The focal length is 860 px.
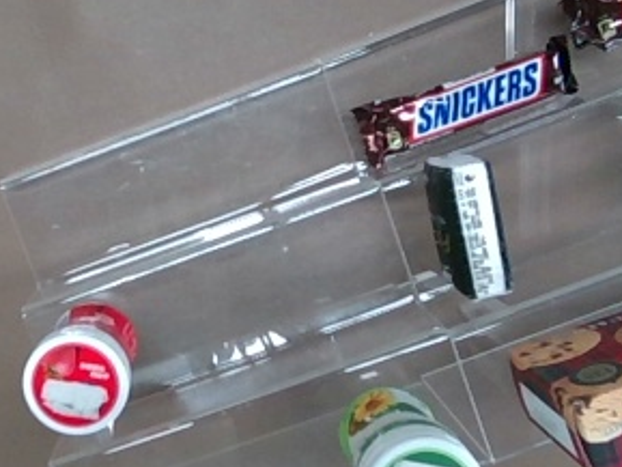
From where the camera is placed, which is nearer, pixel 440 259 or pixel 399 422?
pixel 399 422

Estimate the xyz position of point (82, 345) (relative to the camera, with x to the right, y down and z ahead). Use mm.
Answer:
(-111, 55, 408)

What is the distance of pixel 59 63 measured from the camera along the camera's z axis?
1.809 feet

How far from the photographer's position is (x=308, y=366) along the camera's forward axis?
0.588 metres

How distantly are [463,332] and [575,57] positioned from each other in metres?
0.210

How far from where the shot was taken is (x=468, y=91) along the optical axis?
1.595ft

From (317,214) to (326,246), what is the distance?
0.078 ft

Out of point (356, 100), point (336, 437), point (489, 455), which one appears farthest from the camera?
point (356, 100)

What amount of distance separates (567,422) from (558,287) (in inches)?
8.12

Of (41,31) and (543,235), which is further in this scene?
(543,235)

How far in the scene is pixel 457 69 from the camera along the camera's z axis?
57.9cm

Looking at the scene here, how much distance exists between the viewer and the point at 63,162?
557mm

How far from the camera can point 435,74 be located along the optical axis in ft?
1.900

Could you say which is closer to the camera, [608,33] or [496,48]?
[608,33]

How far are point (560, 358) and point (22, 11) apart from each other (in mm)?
387

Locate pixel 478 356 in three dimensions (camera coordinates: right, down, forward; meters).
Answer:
(0.092, 0.068, 0.495)

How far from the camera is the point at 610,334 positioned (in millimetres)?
442

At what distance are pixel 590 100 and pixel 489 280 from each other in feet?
0.555

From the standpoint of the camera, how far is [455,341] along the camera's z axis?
0.497 m

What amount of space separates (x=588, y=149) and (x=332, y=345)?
212 mm

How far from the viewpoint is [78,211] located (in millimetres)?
564

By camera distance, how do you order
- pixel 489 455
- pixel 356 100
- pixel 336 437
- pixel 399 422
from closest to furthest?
1. pixel 399 422
2. pixel 489 455
3. pixel 336 437
4. pixel 356 100

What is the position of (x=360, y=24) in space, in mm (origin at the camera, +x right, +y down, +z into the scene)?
(32, -137, 571)
